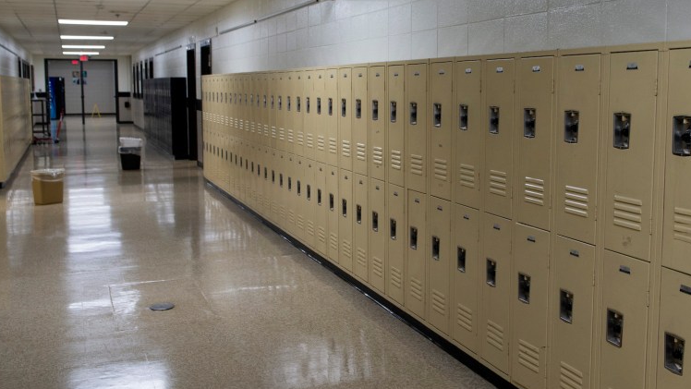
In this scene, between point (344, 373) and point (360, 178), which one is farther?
point (360, 178)

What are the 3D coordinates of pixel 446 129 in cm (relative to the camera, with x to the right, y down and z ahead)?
(66, -42, 492)

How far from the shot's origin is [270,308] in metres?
6.12

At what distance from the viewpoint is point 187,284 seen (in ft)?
22.8

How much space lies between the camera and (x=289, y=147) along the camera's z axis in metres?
8.57

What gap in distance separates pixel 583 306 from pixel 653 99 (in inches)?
42.2

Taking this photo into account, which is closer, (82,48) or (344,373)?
(344,373)

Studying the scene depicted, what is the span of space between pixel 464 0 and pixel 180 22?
13.1 m

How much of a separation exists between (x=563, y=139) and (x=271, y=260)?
464cm

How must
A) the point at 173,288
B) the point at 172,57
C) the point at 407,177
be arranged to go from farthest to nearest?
the point at 172,57 > the point at 173,288 > the point at 407,177

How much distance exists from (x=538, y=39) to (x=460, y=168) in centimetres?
92

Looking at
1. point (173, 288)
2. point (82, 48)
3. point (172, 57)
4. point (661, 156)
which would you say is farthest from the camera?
point (82, 48)

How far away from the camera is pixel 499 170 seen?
4309mm

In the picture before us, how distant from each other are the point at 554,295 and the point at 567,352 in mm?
291

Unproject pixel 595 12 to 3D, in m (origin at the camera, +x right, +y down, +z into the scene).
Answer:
(1.35, -0.99, 4.07)

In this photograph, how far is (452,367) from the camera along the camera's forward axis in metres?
4.80

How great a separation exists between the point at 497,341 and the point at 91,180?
11.5 meters

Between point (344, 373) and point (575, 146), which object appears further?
point (344, 373)

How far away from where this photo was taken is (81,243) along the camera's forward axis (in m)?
8.74

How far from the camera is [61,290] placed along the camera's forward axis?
675cm

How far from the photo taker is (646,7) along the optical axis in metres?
3.69

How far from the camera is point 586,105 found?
11.5 ft

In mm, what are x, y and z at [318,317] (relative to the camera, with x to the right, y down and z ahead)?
(-207, 940, 5866)
